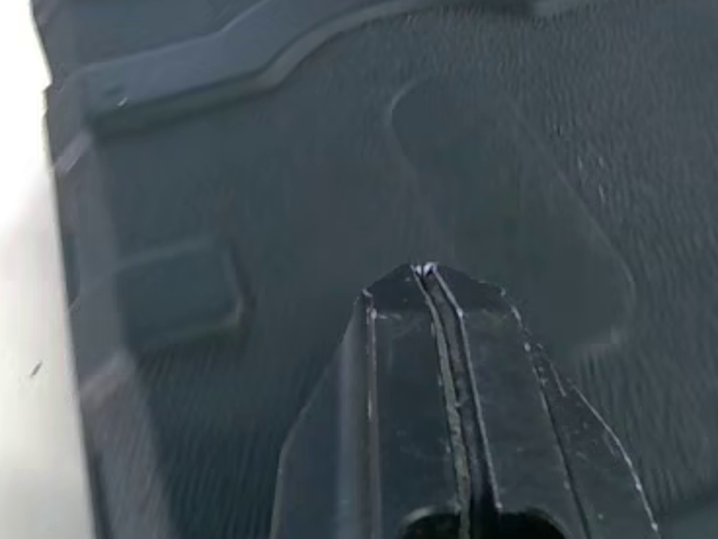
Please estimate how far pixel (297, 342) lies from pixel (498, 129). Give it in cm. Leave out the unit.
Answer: 5.0
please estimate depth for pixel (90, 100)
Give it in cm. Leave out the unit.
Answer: 13.8
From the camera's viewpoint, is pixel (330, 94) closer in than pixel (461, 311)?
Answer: No.
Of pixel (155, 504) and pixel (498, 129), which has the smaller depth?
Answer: pixel (155, 504)
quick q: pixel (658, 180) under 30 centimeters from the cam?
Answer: Yes.
